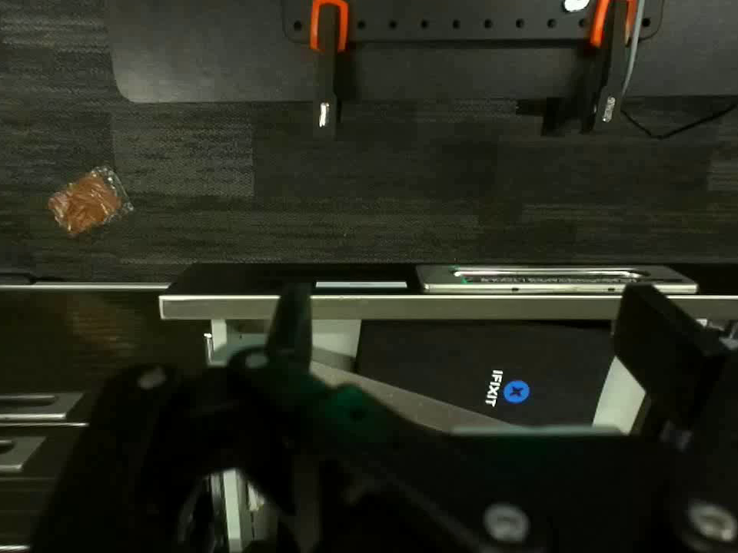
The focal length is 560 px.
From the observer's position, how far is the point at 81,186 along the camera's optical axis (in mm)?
1285

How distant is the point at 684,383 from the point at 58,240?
56.81 inches

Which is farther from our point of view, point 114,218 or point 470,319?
point 114,218

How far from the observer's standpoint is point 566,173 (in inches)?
49.80

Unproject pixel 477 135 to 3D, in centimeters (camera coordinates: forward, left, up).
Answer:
(124.1, -23.7, 31.0)

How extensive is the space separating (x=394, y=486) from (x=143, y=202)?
1.341m

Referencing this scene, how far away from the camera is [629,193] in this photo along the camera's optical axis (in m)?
1.277

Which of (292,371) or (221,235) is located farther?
(221,235)

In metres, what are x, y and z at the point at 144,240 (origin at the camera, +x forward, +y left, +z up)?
(1.325, 0.530, 0.084)

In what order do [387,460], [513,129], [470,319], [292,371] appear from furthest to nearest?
1. [513,129]
2. [470,319]
3. [292,371]
4. [387,460]

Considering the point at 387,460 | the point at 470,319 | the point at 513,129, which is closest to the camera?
the point at 387,460

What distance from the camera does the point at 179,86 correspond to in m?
0.501

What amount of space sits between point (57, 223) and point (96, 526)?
4.680 feet

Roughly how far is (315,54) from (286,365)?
1.420 feet

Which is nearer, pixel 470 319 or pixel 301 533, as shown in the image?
pixel 301 533

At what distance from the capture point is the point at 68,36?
1.203 meters

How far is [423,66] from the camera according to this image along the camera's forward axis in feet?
1.645

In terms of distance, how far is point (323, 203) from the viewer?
4.238 feet

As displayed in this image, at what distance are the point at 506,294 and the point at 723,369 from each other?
1.040 feet

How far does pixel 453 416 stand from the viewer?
474 millimetres

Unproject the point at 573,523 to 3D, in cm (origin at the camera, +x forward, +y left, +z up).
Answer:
(7.7, -2.8, -3.4)

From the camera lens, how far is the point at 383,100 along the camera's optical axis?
51.2 centimetres
